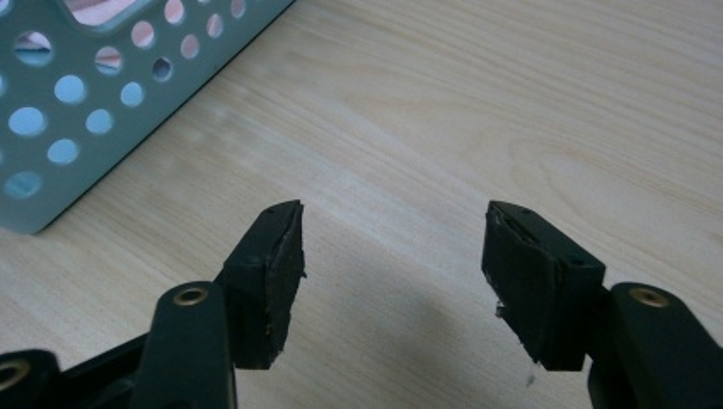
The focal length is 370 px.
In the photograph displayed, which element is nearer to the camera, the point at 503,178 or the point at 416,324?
the point at 416,324

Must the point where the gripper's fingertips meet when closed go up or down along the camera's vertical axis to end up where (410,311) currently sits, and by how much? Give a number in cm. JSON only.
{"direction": "down", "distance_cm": 2.9}

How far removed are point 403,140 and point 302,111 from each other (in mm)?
46

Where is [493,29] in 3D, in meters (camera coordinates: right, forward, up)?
(0.069, 0.192, 0.091)

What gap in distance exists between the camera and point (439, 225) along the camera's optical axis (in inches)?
5.47

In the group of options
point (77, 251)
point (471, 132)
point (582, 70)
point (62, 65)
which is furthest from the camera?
point (582, 70)

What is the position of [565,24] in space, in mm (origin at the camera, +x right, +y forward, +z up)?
(109, 196, 96)

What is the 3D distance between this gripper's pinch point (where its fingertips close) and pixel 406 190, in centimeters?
3.7

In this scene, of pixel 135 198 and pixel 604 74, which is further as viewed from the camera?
pixel 604 74

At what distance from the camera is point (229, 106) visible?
0.162 metres

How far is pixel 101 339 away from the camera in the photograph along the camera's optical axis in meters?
0.116

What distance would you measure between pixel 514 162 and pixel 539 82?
5.1 centimetres

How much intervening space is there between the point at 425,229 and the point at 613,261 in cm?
6.9

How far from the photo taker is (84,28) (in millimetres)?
109

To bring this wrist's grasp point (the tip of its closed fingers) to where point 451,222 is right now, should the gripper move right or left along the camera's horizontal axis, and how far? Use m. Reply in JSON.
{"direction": "right", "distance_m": 0.025}

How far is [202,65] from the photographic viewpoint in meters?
0.157

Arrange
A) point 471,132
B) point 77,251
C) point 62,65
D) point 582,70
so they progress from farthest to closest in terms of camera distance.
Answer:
point 582,70 > point 471,132 > point 77,251 > point 62,65

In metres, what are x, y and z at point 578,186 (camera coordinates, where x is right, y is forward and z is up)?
(0.088, 0.149, 0.007)

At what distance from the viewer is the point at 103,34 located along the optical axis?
114 millimetres

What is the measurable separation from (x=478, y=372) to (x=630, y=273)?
2.71 inches

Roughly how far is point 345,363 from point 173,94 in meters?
0.124

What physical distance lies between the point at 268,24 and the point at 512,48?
12.3 centimetres

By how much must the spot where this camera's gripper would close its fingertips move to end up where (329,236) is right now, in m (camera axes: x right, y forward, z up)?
(-0.020, 0.023, -0.005)

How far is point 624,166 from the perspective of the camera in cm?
15.5

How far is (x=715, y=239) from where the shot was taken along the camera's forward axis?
0.459 feet

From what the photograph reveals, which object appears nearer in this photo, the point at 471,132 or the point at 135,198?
the point at 135,198

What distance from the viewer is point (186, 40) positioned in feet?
0.470
